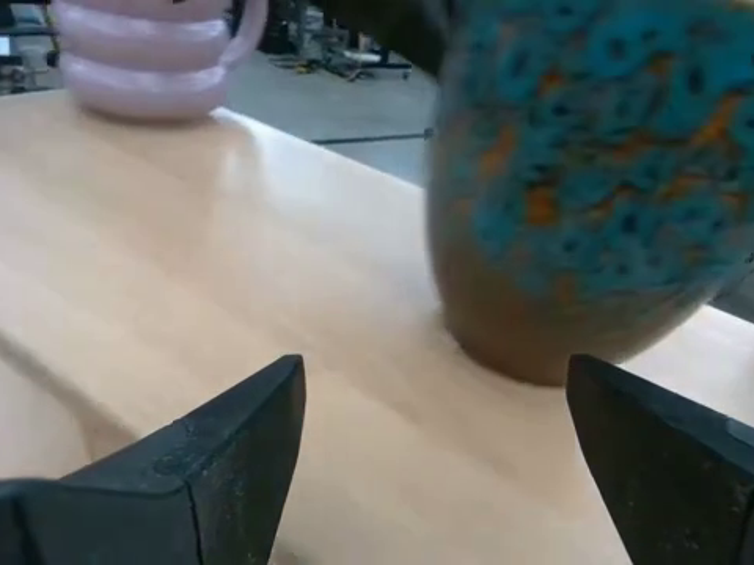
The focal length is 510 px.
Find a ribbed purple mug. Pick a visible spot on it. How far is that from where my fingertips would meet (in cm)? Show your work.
Where the fingertips would meet: at (444, 370), depth ≈ 10.9 cm
Ribbed purple mug: at (154, 63), depth ≈ 25.6 cm
Ahead = object depth - fingertip depth = 25.6 - 10.9 = 14.7 cm
Right of the fingertips ≈ -13.3 cm
Down from the fingertips ≈ -13.1 cm
Straight-line distance = √(ahead² + right² + down²) = √(14.7² + (-13.3)² + (-13.1)²) = 23.8 cm
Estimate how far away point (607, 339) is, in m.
0.143
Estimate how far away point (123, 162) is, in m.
0.238
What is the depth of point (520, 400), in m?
0.158
